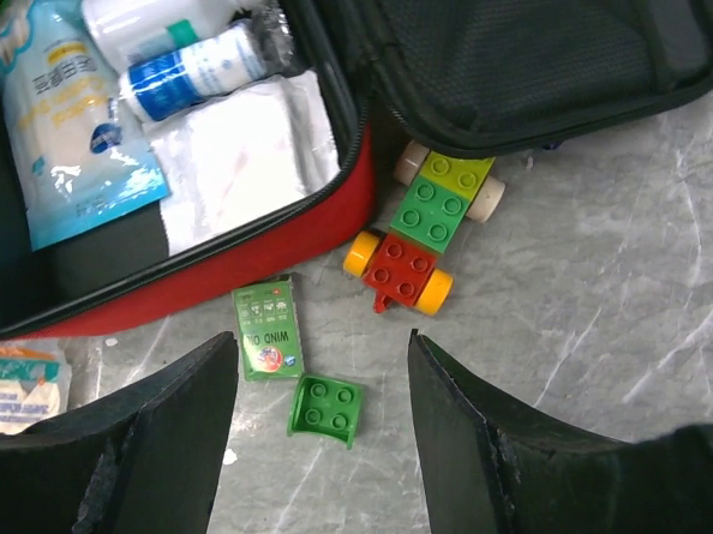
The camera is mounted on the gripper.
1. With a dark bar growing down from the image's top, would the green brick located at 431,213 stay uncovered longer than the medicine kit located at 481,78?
yes
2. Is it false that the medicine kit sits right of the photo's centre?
no
